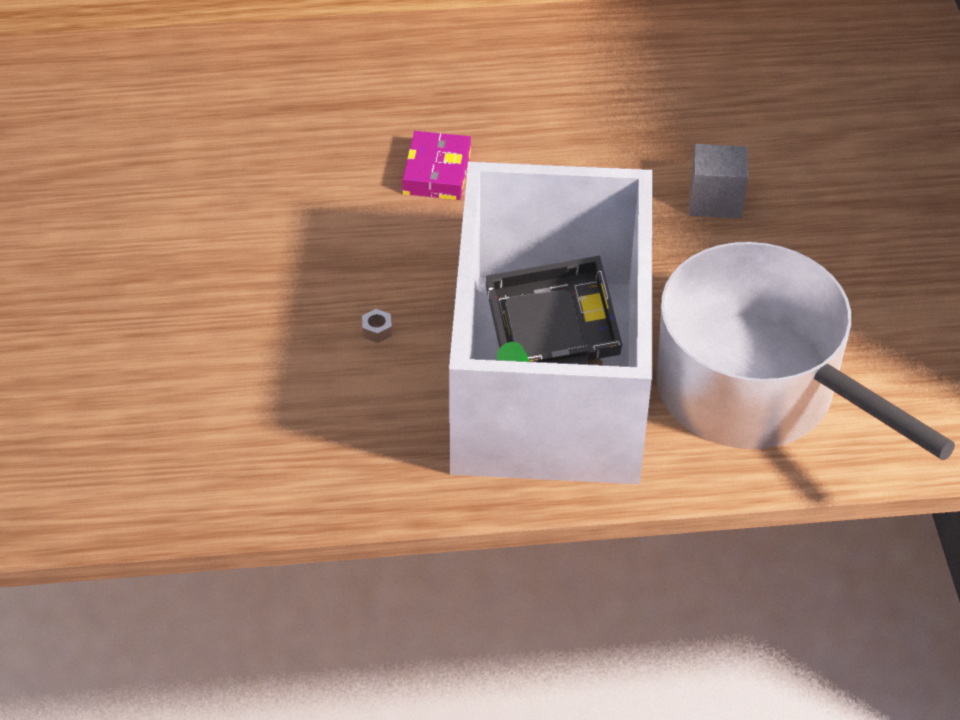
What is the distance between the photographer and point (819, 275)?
83.89 inches

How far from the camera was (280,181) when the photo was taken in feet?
7.783

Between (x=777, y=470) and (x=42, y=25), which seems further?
(x=42, y=25)

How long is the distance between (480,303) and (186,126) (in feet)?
1.545

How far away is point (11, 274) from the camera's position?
7.440 feet

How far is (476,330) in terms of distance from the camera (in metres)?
2.211

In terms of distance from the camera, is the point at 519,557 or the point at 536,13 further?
the point at 519,557

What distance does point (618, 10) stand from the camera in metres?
2.591

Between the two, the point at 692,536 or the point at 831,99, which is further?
the point at 692,536

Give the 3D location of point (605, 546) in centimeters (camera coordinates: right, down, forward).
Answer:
(18.1, 26.9, 283.7)

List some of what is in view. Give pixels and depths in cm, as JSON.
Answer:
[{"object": "box", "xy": [436, 165], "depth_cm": 235.6}, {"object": "pot", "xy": [762, 337], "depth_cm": 220.5}]

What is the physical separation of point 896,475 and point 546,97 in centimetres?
69.7

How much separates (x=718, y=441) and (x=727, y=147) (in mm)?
399

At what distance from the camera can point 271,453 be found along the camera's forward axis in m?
2.097

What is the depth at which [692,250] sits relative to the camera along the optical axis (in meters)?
2.300

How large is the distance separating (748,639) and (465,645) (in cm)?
39.3

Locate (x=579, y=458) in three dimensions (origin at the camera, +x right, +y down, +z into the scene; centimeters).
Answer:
(10.3, 10.2, 204.6)

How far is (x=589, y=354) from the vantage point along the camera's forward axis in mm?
2097
